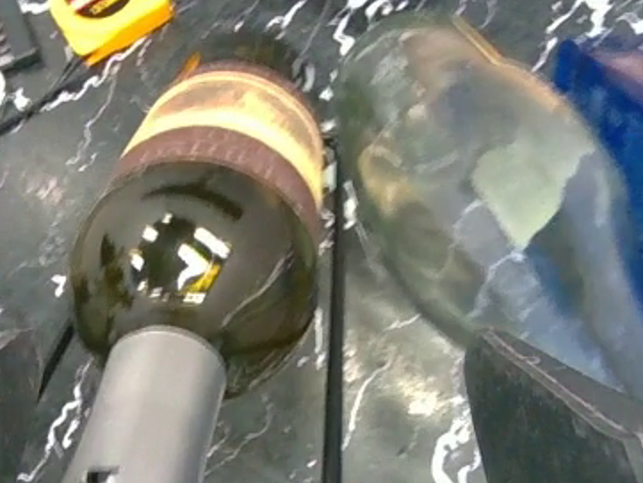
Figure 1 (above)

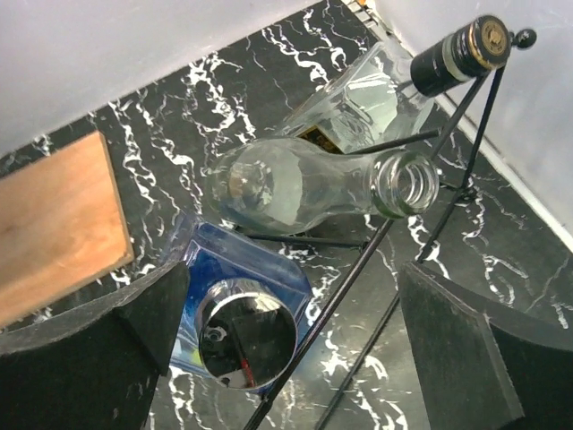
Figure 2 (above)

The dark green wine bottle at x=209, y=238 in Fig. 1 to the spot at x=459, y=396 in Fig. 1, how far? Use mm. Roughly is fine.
197 mm.
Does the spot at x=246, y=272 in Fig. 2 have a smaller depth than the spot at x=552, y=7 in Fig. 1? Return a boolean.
True
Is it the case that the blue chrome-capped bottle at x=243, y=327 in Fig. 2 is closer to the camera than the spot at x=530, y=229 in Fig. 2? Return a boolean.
True
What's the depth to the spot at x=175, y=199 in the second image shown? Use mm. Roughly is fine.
490 mm.
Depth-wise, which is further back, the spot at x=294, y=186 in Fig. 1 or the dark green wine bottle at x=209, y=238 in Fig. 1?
The spot at x=294, y=186 in Fig. 1.
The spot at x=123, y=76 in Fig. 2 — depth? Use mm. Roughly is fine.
594 mm.
